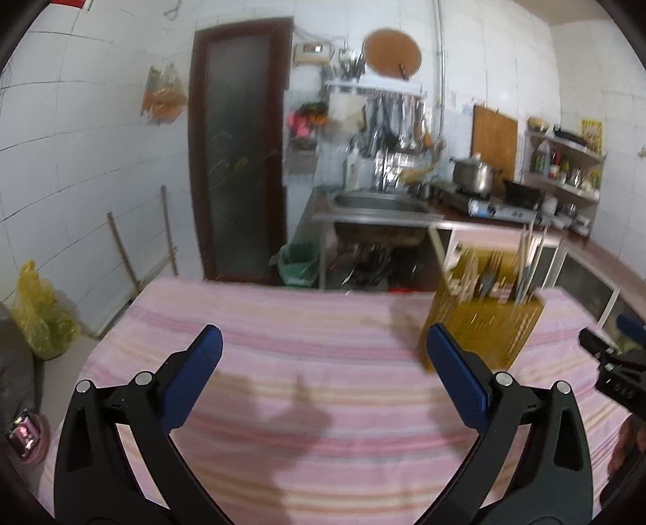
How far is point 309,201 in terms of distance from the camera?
1.50 meters

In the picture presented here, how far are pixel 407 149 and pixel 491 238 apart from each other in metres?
0.67

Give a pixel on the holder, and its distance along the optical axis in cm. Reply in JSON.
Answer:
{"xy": [481, 323], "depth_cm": 25.0}

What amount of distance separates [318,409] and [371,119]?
4.568ft

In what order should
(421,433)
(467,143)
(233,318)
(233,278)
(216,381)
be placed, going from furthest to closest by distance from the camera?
(233,278) > (467,143) > (233,318) > (216,381) > (421,433)

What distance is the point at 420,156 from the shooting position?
1.34 metres

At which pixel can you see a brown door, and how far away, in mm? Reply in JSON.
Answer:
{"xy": [238, 150], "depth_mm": 1370}

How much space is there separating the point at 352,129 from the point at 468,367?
137.3cm

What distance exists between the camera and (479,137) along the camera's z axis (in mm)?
1278

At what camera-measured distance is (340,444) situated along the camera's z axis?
21.0 cm

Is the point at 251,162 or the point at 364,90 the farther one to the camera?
the point at 251,162

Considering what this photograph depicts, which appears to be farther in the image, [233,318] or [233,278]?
[233,278]

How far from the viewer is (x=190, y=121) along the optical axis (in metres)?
1.25

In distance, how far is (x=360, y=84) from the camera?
112.5cm

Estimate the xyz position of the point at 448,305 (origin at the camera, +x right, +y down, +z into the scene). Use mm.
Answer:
(150, 58, 267)

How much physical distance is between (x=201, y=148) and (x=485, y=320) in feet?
5.41

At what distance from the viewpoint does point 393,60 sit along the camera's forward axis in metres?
1.09

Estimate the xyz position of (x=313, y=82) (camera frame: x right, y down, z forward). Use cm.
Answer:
(-5.4, -99.5, 117.4)

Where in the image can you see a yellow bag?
(40, 315)

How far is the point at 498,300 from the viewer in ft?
1.02
